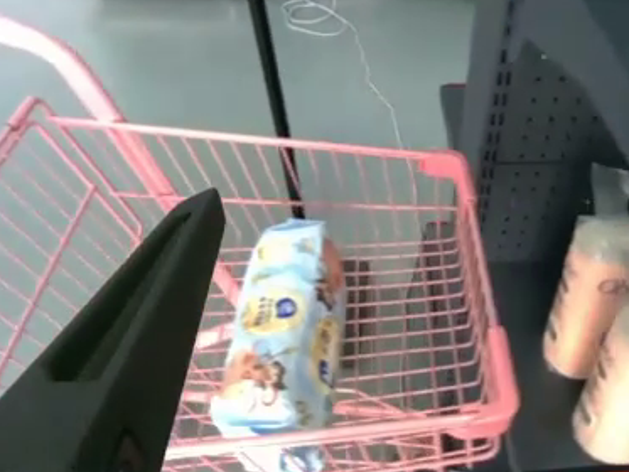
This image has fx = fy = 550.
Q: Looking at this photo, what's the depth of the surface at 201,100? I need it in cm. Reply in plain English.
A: Relative to the camera, the surface at 201,100 sits at a depth of 201.4 centimeters.
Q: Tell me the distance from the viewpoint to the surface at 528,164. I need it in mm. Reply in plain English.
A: The surface at 528,164 has a depth from the camera of 616 millimeters.
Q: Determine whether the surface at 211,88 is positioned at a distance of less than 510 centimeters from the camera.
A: Yes.
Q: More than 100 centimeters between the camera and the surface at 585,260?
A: No.
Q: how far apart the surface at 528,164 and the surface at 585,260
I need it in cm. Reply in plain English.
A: The surface at 528,164 and the surface at 585,260 sit about 15.5 centimeters from each other.
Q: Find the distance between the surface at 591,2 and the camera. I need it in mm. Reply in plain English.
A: The surface at 591,2 sits 345 millimeters from the camera.
